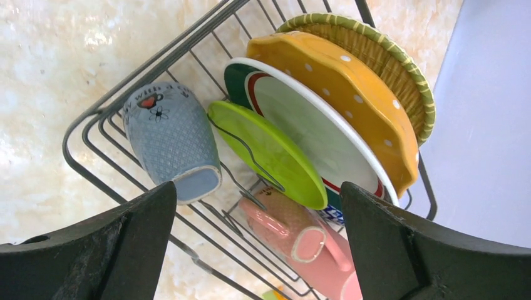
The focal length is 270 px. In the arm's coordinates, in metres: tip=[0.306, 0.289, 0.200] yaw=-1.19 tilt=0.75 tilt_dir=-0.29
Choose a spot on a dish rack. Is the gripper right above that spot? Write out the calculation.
Dish rack: pixel (109, 149)
Where the gripper would land: (215, 155)
Offset right in the image ≈ -0.070 m
Offset up in the image ≈ -0.018 m (measured parallel to the ground, though from here the point appears above the landing spot)
Image right, in the arm's axes = (cos(yaw), sin(yaw)) = (cos(-1.19), sin(-1.19)) = (0.372, -0.928)
Image up, in the arm's axes = (-sin(yaw), cos(yaw)) = (0.928, 0.372)
Move = offset right × image right + offset up × image up = -0.070 × (0.372, -0.928) + (-0.018) × (0.928, 0.372) = (-0.043, 0.058) m
Goal = tip + move = (0.306, 0.289) + (-0.043, 0.058) = (0.263, 0.347) m
Length of the move = √((-0.043)² + 0.058²) = 0.072 m
Lined up (within 0.02 m)? 0.072 ≥ 0.02, so no
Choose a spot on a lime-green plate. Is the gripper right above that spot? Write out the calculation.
Lime-green plate: pixel (281, 159)
Where the gripper would land: (215, 155)
Offset right in the image ≈ 0.064 m
Offset up in the image ≈ -0.016 m
Image right, in the arm's axes = (cos(yaw), sin(yaw)) = (cos(-1.19), sin(-1.19)) = (0.372, -0.928)
Image up, in the arm's axes = (-sin(yaw), cos(yaw)) = (0.928, 0.372)
Move = offset right × image right + offset up × image up = 0.064 × (0.372, -0.928) + (-0.016) × (0.928, 0.372) = (0.009, -0.065) m
Goal = tip + move = (0.306, 0.289) + (0.009, -0.065) = (0.315, 0.224) m
Length of the move = √(0.009² + (-0.065)²) = 0.066 m
Lined up (within 0.02 m)? 0.066 ≥ 0.02, so no
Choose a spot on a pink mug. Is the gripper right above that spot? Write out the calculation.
Pink mug: pixel (286, 227)
Where the gripper would land: (215, 155)
Offset right in the image ≈ 0.078 m
Offset up in the image ≈ -0.097 m
Image right, in the arm's axes = (cos(yaw), sin(yaw)) = (cos(-1.19), sin(-1.19)) = (0.372, -0.928)
Image up, in the arm's axes = (-sin(yaw), cos(yaw)) = (0.928, 0.372)
Move = offset right × image right + offset up × image up = 0.078 × (0.372, -0.928) + (-0.097) × (0.928, 0.372) = (-0.061, -0.108) m
Goal = tip + move = (0.306, 0.289) + (-0.061, -0.108) = (0.245, 0.181) m
Length of the move = √((-0.061)² + (-0.108)²) = 0.124 m
Lined up (within 0.02 m)? 0.124 ≥ 0.02, so no
